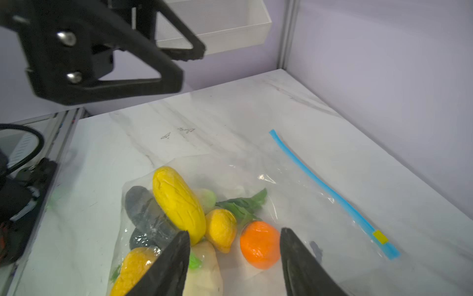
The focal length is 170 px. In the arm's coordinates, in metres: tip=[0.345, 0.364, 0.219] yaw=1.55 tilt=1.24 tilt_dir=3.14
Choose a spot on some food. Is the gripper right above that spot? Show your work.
Food: pixel (260, 235)
Going straight down, the gripper lands at: (236, 284)
Error right in the picture ~ 0.035 m
Error up in the picture ~ 0.046 m
Picture right, in the arm's axes = (cos(yaw), sin(yaw)) = (cos(1.55), sin(1.55)) = (0.021, 1.000)
Picture up, in the arm's axes = (-sin(yaw), cos(yaw)) = (-1.000, 0.021)
Move = error right * picture right + error up * picture up = 0.035 * (0.021, 1.000) + 0.046 * (-1.000, 0.021) = (-0.045, 0.036) m
Goal = tip + move = (0.345, 0.364) + (-0.045, 0.036) = (0.300, 0.400) m
Distance to move = sqrt((-0.045)**2 + 0.036**2) = 0.058 m
Lined up (within 0.02 m)? 0.058 >= 0.02, so no
